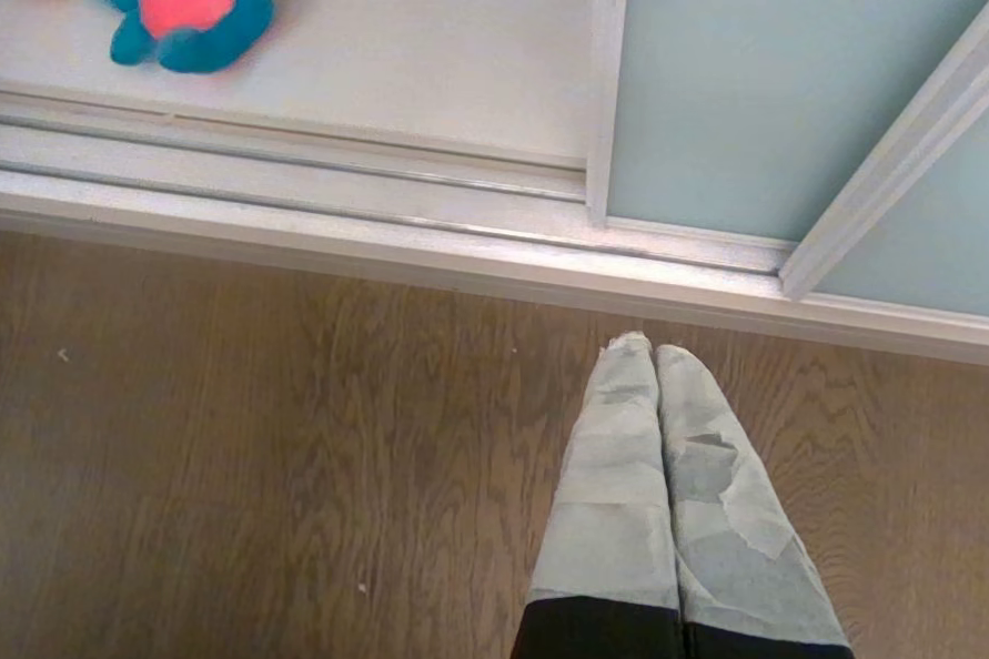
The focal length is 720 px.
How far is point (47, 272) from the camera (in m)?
0.612
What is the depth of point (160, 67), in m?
0.570
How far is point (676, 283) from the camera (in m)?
0.560
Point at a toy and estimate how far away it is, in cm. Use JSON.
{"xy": [198, 34], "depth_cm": 52.4}
